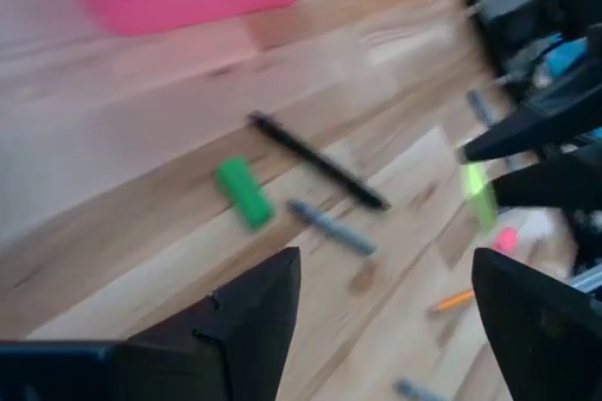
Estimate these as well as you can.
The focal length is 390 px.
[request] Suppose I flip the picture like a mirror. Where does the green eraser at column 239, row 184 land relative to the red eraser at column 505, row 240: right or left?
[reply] right
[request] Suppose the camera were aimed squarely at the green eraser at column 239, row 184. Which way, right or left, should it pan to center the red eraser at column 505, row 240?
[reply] right
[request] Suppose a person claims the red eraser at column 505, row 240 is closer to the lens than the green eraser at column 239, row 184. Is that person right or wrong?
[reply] wrong
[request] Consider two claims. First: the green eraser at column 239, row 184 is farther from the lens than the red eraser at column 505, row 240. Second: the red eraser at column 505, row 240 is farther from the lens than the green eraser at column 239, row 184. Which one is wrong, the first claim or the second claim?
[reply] the first claim
